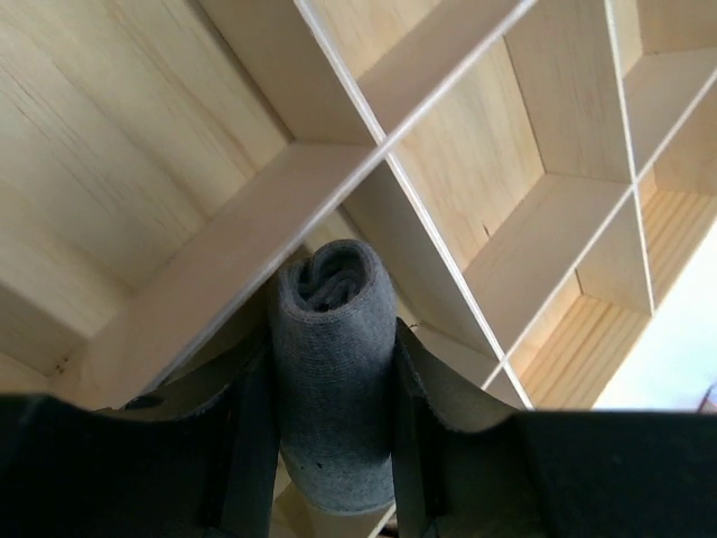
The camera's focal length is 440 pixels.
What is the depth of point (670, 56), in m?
0.25
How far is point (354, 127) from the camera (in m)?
0.12
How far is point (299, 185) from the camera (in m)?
0.12
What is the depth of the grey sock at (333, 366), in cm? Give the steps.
Physical size: about 7.9 cm
Endpoints: (333, 242), (333, 511)
Size in the image = 511 - 242 = 269 px
Depth = focal length * physical size / size in the image = 440 * 7.9 / 269 = 12.9 cm
